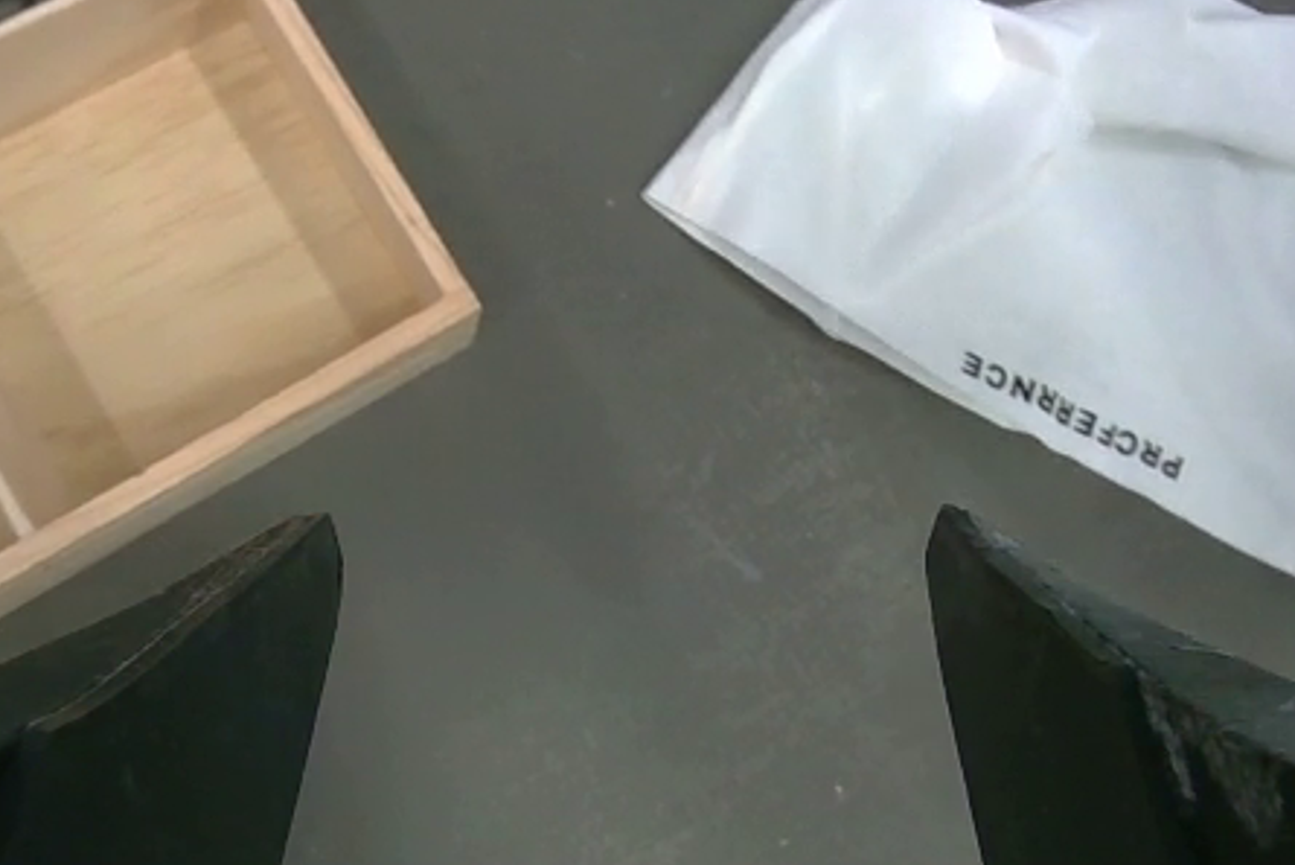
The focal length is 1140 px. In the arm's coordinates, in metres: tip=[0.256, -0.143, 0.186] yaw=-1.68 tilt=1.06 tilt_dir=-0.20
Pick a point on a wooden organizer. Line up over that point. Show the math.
Wooden organizer: pixel (27, 281)
Going straight down, the gripper lands at: (533, 579)
Offset right in the image ≈ -0.136 m
Offset up in the image ≈ 0.078 m
Image right, in the arm's axes = (cos(yaw), sin(yaw)) = (cos(-1.68), sin(-1.68)) = (-0.109, -0.994)
Image up, in the arm's axes = (-sin(yaw), cos(yaw)) = (0.994, -0.109)
Move = offset right × image right + offset up × image up = -0.136 × (-0.109, -0.994) + 0.078 × (0.994, -0.109) = (0.092, 0.127) m
Target = tip + move = (0.256, -0.143) + (0.092, 0.127) = (0.348, -0.016) m
Length of the move = √(0.092² + 0.127²) = 0.157 m
Lined up before moving (within 0.02 m)? 0.157 ≥ 0.02, so no
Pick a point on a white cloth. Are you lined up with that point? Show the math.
White cloth: pixel (1124, 219)
Going straight down, the gripper lands at: (533, 579)
Offset right in the image ≈ 0.186 m
Offset up in the image ≈ 0.113 m
Image right, in the arm's axes = (cos(yaw), sin(yaw)) = (cos(-1.68), sin(-1.68)) = (-0.109, -0.994)
Image up, in the arm's axes = (-sin(yaw), cos(yaw)) = (0.994, -0.109)
Move = offset right × image right + offset up × image up = 0.186 × (-0.109, -0.994) + 0.113 × (0.994, -0.109) = (0.092, -0.197) m
Target = tip + move = (0.256, -0.143) + (0.092, -0.197) = (0.348, -0.340) m
Length of the move = √(0.092² + (-0.197)²) = 0.217 m
Lined up (within 0.02 m)? 0.217 ≥ 0.02, so no
